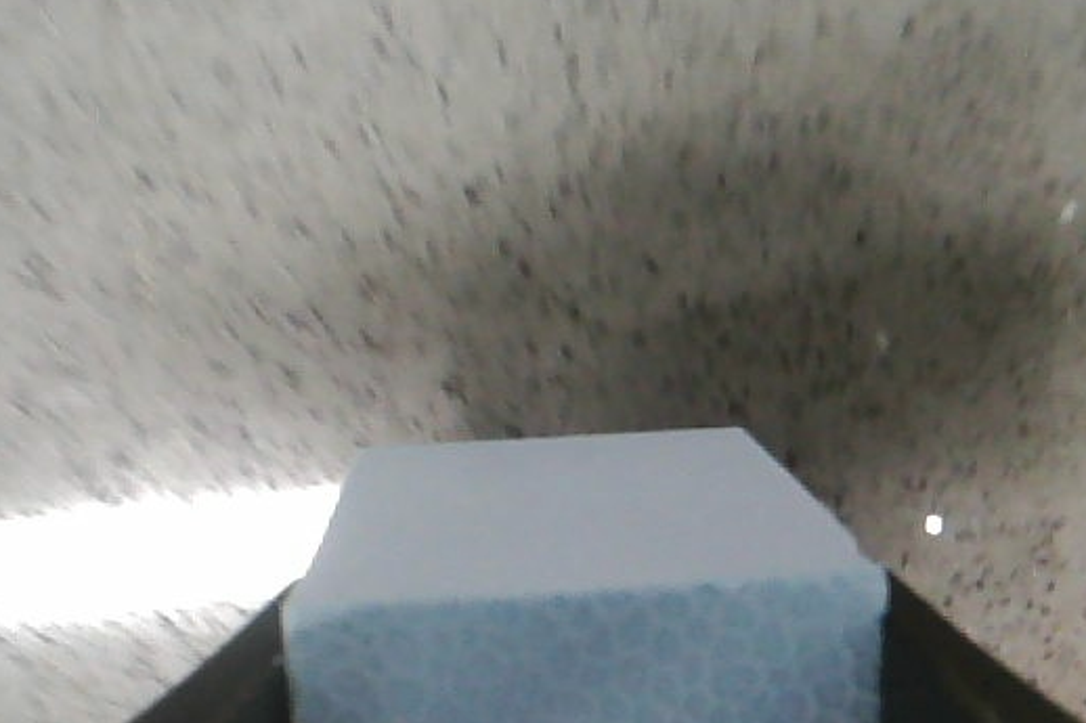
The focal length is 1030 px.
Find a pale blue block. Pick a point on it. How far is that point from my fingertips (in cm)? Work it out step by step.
Where the fingertips would meet: at (610, 651), depth ≈ 11.7 cm
Pale blue block: at (583, 659), depth ≈ 9.9 cm
Forward = object depth − fingertip depth = 9.9 − 11.7 = -1.8 cm
Right of the fingertips ≈ -0.3 cm
Down from the fingertips ≈ -0.4 cm
Distance = √(forward² + right² + down²) = √((-1.8)² + (-0.3)² + (-0.4)²) = 1.9 cm
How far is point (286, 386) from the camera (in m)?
0.18
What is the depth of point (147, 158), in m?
0.18
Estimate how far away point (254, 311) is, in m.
0.18
